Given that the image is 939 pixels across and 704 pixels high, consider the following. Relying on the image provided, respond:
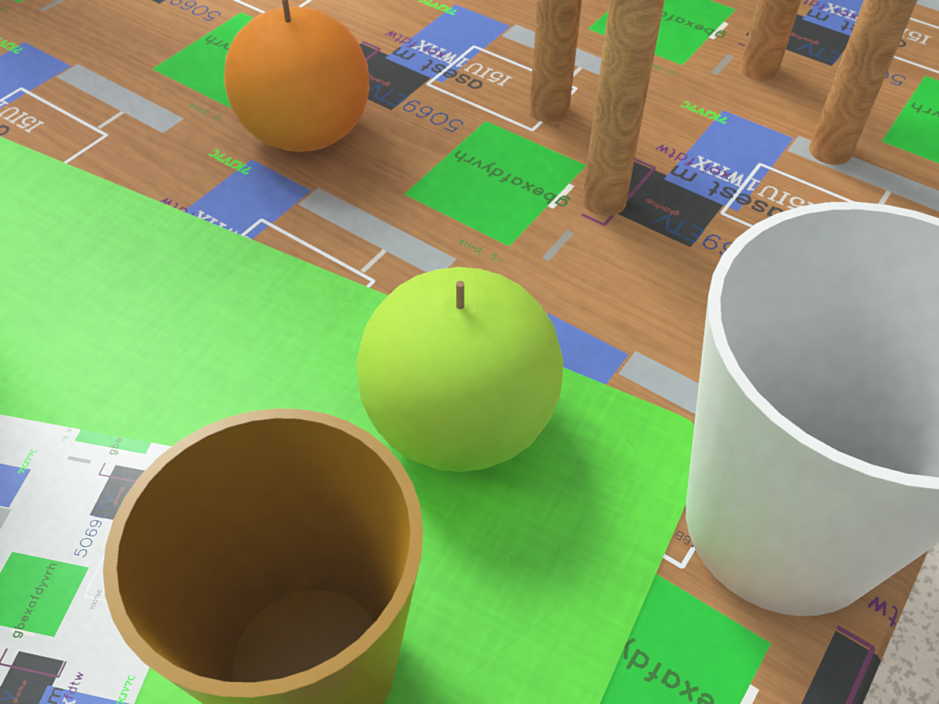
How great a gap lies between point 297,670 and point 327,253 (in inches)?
6.91

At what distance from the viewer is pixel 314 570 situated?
279 millimetres

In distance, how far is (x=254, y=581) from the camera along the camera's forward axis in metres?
0.27

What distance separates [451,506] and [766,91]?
0.28 m

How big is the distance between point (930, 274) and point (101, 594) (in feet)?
0.87

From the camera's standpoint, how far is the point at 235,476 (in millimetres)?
242

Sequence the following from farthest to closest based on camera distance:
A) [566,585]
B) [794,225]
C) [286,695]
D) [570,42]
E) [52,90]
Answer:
[52,90]
[570,42]
[566,585]
[794,225]
[286,695]

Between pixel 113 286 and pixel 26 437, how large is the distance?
73 mm

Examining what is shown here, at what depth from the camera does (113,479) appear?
0.31 m

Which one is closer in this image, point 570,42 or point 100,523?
point 100,523

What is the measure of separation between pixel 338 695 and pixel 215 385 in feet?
0.52

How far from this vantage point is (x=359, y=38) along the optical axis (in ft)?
1.58

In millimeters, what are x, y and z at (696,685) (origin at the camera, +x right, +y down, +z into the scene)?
(67, 99, 273)

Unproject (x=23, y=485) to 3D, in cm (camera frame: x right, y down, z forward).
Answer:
(-15.1, 4.5, 31.3)

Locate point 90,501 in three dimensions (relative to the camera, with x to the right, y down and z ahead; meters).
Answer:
(-0.127, 0.050, 0.309)

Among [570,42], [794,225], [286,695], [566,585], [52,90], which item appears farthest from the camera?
[52,90]

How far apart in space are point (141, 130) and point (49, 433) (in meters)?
0.17

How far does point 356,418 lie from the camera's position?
33.1 cm

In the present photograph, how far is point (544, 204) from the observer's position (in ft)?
1.32

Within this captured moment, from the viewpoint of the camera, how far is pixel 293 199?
1.325 ft

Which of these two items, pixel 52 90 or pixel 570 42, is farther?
pixel 52 90

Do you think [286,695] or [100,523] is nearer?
[286,695]

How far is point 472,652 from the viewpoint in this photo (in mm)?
278
